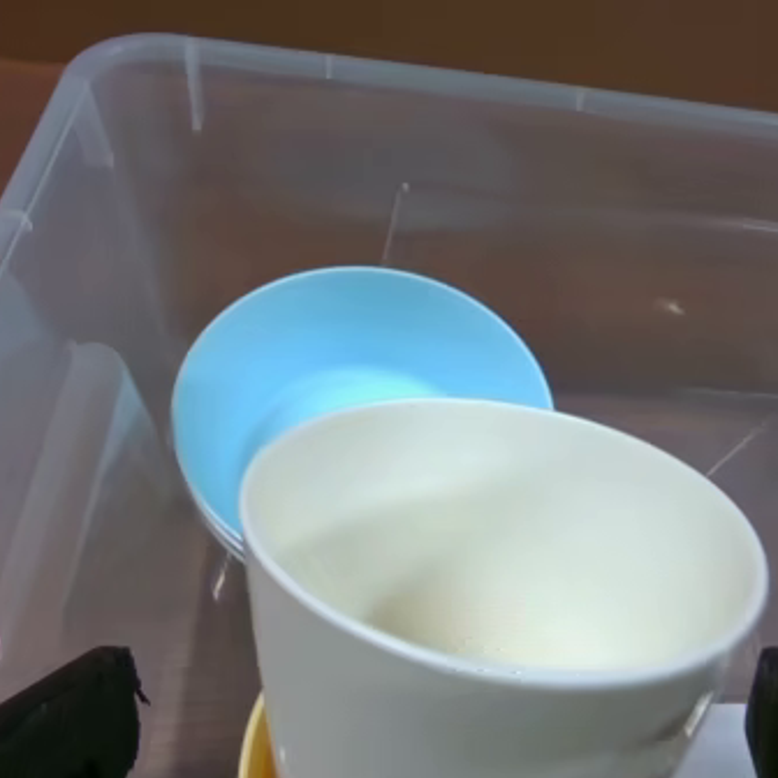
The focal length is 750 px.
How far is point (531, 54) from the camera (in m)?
0.448
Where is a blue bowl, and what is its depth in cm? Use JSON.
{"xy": [350, 336], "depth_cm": 27.7}
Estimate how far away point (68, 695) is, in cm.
7.9
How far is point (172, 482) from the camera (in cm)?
29.0
